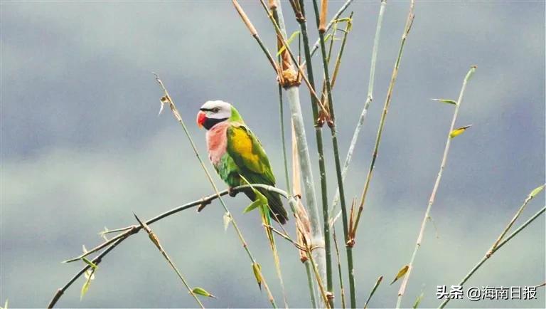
**Distance of the bird perched on branch from the lens?
A) 1.3m B) 0.8m**
A

**Planning a pinch grasp: is the bird perched on branch narrower than the 0.04m finger gap?
A) No B) Yes**
A

